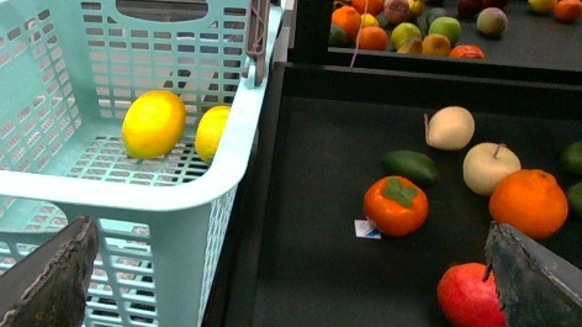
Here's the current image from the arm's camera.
If you read the photo like a line of Hebrew text, does the lemon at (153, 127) come before or after the middle? after
If this image were displayed mirrored, would the lemon show up on the right or left half? right
